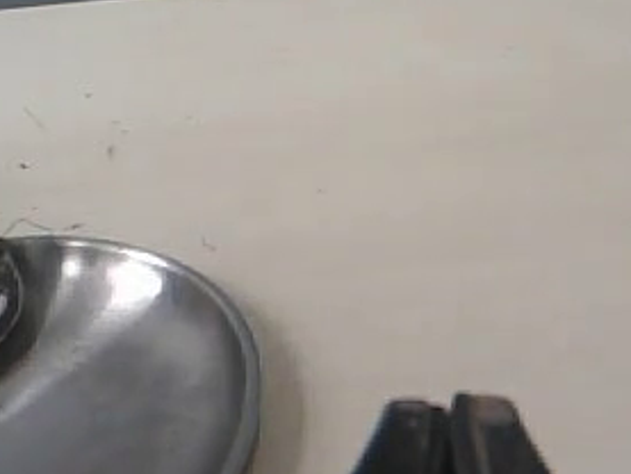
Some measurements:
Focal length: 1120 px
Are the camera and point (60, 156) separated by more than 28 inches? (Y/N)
N
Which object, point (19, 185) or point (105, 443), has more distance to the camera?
point (19, 185)
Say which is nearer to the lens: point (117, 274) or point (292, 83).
point (117, 274)
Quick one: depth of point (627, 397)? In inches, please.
14.8
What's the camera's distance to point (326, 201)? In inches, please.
19.3
